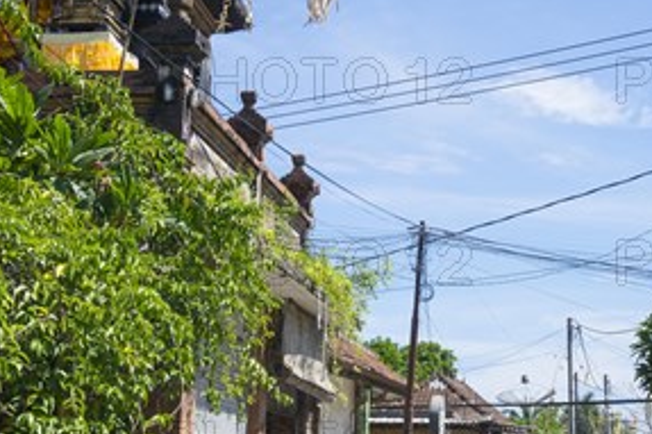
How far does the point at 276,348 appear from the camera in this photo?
16.4m

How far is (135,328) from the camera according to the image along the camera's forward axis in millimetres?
7995

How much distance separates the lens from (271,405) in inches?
713

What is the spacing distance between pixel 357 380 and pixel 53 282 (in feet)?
57.7

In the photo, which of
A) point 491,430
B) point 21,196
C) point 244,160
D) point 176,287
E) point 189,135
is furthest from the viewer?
point 491,430

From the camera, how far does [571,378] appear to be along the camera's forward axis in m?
58.5

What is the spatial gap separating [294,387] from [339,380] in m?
5.35

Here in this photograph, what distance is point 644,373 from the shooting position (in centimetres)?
1938

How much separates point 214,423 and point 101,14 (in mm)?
4646

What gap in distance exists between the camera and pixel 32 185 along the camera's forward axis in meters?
7.75

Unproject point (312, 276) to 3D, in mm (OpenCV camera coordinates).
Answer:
(-157, 690, 15818)

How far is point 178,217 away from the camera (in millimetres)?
9655

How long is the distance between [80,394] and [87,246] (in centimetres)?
94

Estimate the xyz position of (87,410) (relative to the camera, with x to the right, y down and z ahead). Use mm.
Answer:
(-1493, 1207, 8558)

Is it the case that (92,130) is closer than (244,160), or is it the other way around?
(92,130)

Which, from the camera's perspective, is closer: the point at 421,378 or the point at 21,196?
the point at 21,196

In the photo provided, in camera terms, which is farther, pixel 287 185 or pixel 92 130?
pixel 287 185

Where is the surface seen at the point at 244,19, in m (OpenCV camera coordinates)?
(-1.22, -2.94, 19.88)

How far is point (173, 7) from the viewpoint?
14.8 meters

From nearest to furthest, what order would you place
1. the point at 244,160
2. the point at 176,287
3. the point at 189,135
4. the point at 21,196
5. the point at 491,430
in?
the point at 21,196 → the point at 176,287 → the point at 189,135 → the point at 244,160 → the point at 491,430

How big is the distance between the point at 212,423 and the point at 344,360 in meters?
7.11

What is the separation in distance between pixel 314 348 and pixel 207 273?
8978 mm

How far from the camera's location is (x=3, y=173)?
7832mm
